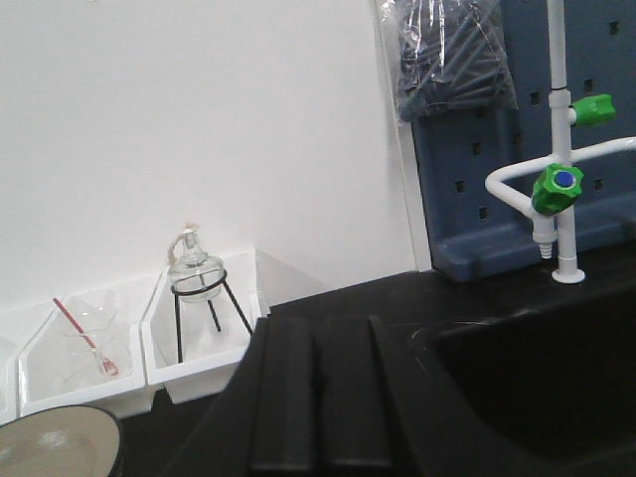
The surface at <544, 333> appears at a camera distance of 27 inches.
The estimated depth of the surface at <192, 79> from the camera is 29 inches.
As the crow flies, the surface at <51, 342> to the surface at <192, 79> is 16 inches.
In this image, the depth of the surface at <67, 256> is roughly 31 inches.
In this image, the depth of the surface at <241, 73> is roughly 29 inches.
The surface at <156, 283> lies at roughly 30 inches from the camera.
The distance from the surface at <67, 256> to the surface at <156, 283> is 6 inches.
